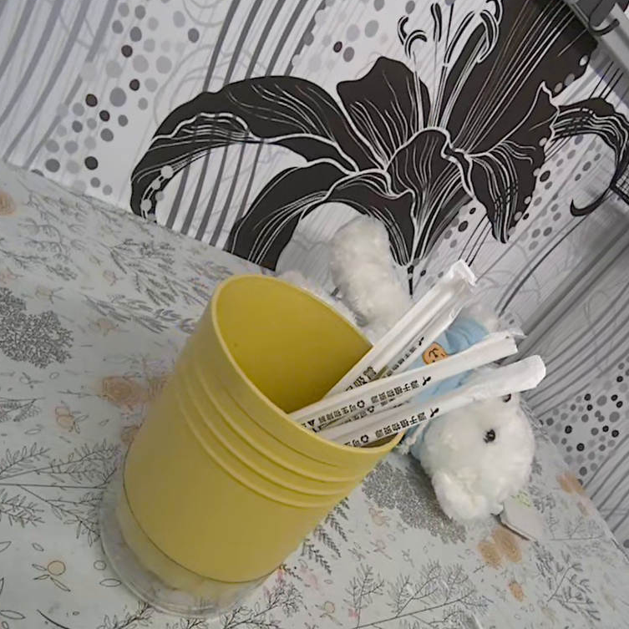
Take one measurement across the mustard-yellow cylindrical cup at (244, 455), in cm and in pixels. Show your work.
Actual size: about 9.8 cm
Opposite edges: (153, 404), (333, 505)
Size in the image = sqrt((333 - 153)^2 + (505 - 404)^2) = 206 px
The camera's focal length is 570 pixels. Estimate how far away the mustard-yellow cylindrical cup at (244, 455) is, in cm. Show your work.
Depth = focal length * actual size / size in the image = 570 * 9.8 / 206 = 27.1 cm
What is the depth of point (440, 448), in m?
0.534
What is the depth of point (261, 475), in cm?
25.3
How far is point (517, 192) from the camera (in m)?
0.787
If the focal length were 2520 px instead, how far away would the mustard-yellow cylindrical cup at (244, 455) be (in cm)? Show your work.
Depth = focal length * actual size / size in the image = 2520 * 9.8 / 206 = 119.9 cm
